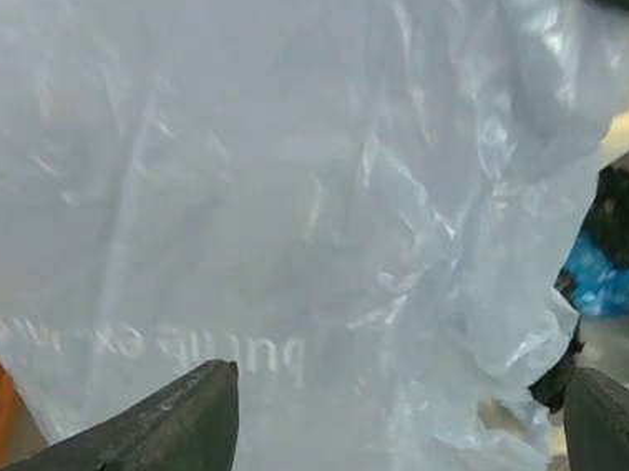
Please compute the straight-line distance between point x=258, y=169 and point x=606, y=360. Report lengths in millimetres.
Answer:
I'd say 476 mm.
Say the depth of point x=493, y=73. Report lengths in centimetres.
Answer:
15.4 cm from the camera.
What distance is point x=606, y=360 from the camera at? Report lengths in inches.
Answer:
The depth is 22.2 in.
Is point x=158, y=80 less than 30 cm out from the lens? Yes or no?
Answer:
Yes
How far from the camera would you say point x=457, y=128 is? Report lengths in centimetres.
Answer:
The depth is 16.2 cm.
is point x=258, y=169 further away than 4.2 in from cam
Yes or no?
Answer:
Yes
